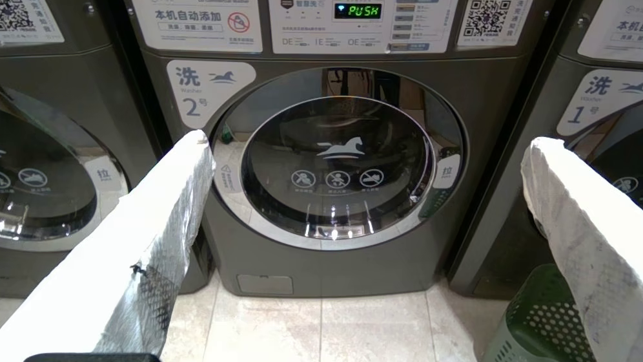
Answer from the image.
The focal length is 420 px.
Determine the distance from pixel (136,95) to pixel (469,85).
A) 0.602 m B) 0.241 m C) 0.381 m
A) 0.602 m
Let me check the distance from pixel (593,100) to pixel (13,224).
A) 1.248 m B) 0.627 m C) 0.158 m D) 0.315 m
A) 1.248 m
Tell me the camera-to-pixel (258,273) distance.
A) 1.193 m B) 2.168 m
A) 1.193 m
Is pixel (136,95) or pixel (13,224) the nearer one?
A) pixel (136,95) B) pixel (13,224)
A) pixel (136,95)
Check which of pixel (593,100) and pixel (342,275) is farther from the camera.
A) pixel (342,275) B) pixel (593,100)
A) pixel (342,275)
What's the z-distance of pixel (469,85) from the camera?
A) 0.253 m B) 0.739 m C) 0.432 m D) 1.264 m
B) 0.739 m
